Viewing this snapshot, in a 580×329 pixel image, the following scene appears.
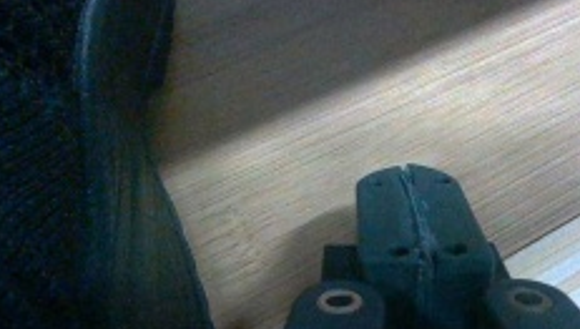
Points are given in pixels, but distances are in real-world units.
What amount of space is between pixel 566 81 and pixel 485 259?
0.083 metres

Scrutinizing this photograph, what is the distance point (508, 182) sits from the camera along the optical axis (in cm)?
11.9

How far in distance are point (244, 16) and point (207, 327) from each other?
0.097 meters

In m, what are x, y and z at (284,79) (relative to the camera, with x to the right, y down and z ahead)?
(-0.001, -0.022, 0.147)

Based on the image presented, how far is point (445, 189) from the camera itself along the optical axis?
8.9 cm

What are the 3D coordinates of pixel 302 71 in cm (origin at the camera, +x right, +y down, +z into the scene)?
(0.4, -2.5, 14.8)

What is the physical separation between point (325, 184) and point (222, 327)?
40 mm

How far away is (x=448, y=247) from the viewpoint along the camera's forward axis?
76 millimetres

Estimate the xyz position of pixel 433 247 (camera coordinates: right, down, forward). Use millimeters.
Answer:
(21, 12, 76)

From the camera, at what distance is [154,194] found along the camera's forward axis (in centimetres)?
10.5

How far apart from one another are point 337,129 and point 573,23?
74 mm

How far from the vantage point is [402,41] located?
0.150 metres

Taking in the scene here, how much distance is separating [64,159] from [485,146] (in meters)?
0.089

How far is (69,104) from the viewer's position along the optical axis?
9.1 cm

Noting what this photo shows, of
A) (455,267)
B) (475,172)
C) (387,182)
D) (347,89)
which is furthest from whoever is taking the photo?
(347,89)

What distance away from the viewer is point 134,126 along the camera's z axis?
11.2cm

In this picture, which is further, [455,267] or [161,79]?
[161,79]

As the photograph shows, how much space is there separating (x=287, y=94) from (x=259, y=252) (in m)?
0.046

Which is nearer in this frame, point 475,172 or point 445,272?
point 445,272

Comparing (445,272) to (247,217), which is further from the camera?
(247,217)

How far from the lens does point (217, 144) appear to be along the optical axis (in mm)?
137

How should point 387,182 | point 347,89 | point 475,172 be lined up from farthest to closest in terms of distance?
point 347,89
point 475,172
point 387,182

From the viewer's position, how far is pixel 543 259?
10.4 centimetres
